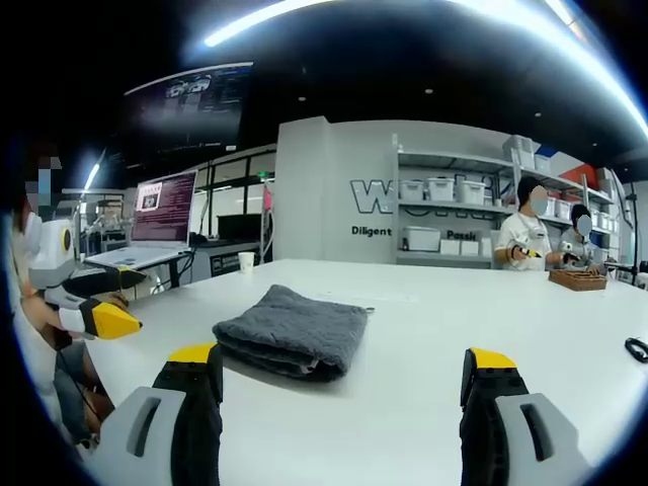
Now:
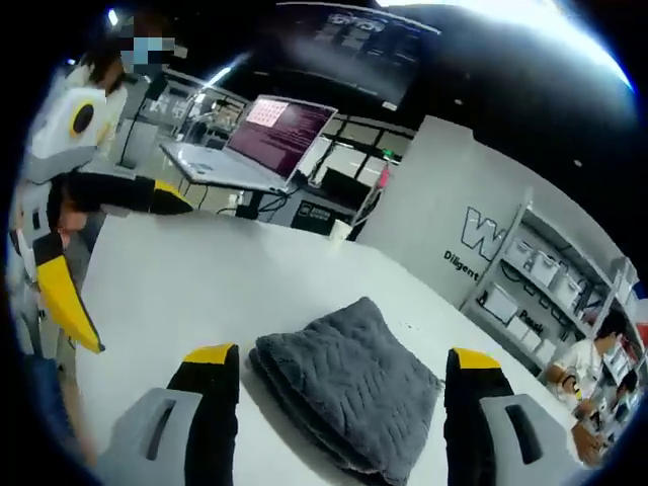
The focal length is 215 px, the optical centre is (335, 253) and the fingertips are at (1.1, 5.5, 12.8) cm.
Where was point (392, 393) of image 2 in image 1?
[311, 321]
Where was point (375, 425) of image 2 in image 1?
[296, 333]
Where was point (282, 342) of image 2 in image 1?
[225, 322]
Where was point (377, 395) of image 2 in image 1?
[296, 323]
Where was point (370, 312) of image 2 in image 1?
[281, 292]
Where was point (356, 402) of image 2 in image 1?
[280, 329]
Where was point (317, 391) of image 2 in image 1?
[251, 331]
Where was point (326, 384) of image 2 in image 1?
[256, 327]
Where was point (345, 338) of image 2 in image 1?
[265, 308]
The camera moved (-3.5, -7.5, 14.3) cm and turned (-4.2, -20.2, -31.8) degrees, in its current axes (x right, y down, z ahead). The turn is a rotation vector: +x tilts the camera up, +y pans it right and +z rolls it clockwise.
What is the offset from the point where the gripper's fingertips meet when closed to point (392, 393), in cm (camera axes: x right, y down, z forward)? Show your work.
In image 1: (311, 321)
Lens distortion: too large to triangulate
Depth by eye ≈ 21.4 cm
Right of the camera ≈ 6.9 cm
Down from the camera ≈ 17.0 cm
Offset = (right, down, depth) - fingertips = (6.9, 17.0, 21.4) - (1.1, 5.5, 12.8) = (5.8, 11.5, 8.6) cm
Between the fingers? no
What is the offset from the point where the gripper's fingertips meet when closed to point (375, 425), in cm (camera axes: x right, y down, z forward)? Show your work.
In image 1: (296, 333)
Lens distortion: too large to triangulate
Depth by eye ≈ 13.6 cm
Right of the camera ≈ 3.3 cm
Down from the camera ≈ 14.6 cm
Offset = (right, down, depth) - fingertips = (3.3, 14.6, 13.6) - (1.1, 5.5, 12.8) = (2.2, 9.1, 0.8) cm
Between the fingers? no
